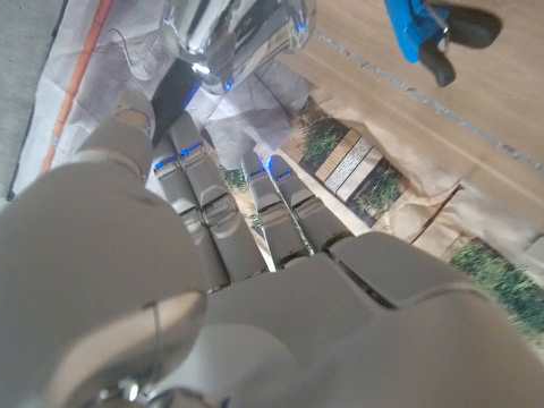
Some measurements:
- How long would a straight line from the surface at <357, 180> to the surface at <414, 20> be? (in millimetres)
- The distance is about 402 millimetres.
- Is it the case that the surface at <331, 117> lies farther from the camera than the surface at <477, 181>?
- Yep.
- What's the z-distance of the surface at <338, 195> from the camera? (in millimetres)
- It's 572 millimetres away.
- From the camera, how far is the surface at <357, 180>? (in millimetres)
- 563 millimetres.
